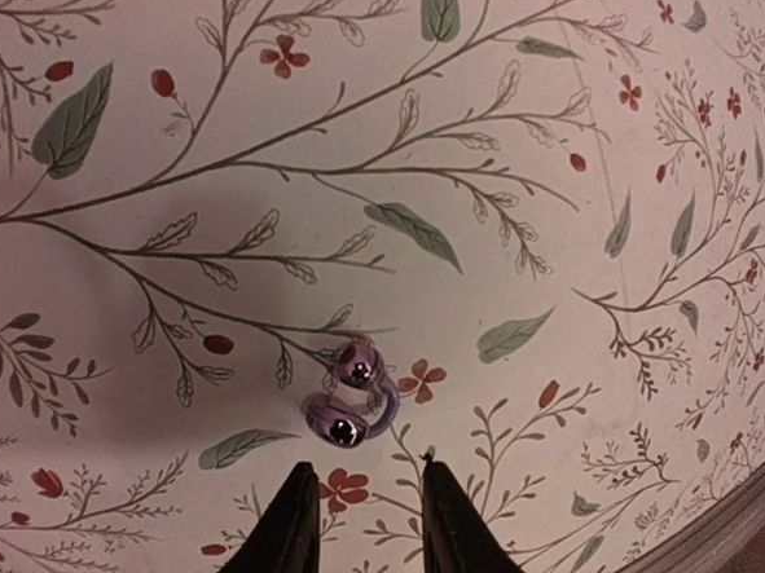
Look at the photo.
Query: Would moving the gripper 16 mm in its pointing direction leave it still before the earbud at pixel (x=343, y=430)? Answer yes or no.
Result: yes
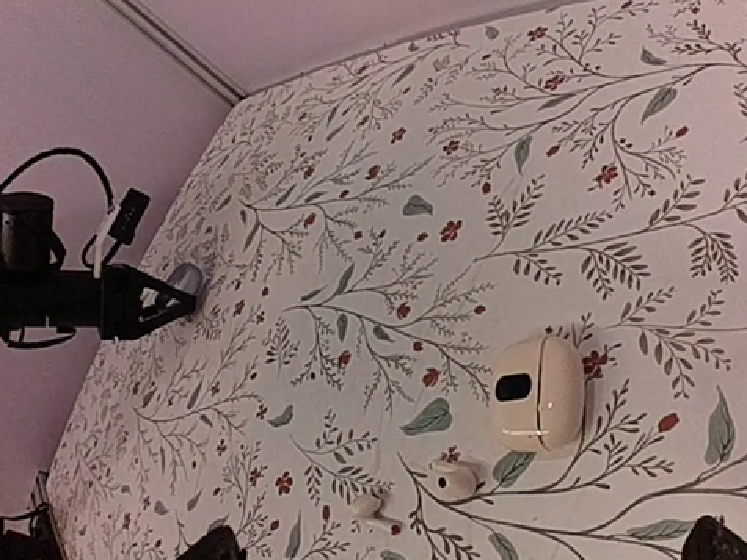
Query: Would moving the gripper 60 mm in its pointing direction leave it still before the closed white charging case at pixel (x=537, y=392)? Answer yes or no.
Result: yes
